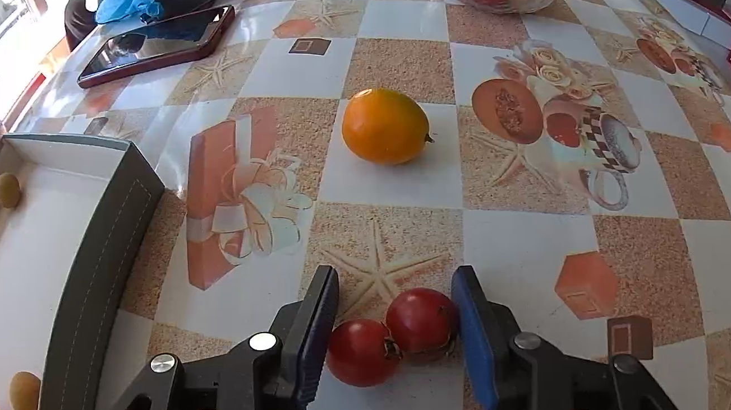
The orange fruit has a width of 3.8 cm.
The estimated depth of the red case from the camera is 22.0 cm.
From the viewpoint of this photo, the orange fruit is 13.7 cm away.
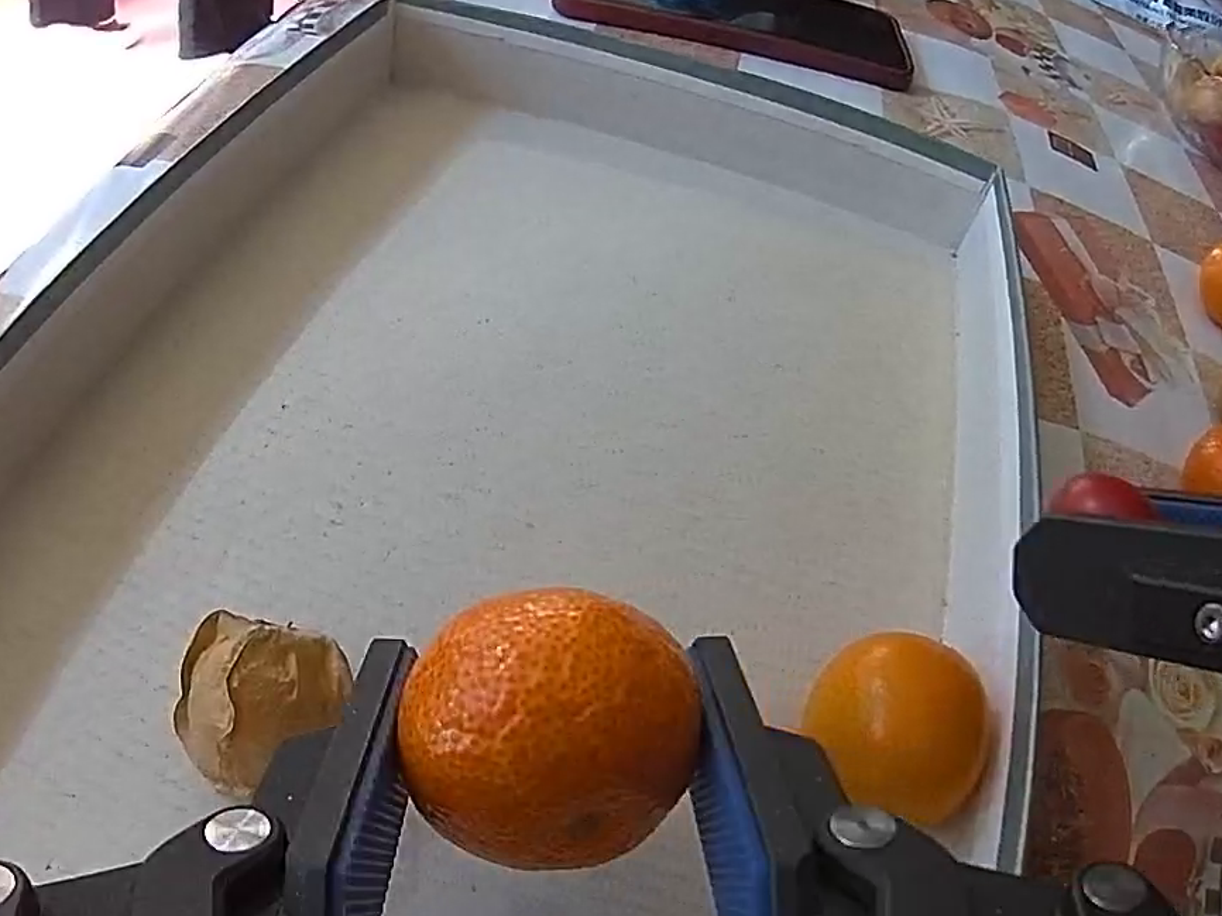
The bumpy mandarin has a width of 3.6 cm.
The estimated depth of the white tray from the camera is 20.1 cm.
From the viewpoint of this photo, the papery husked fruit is 12.4 cm away.
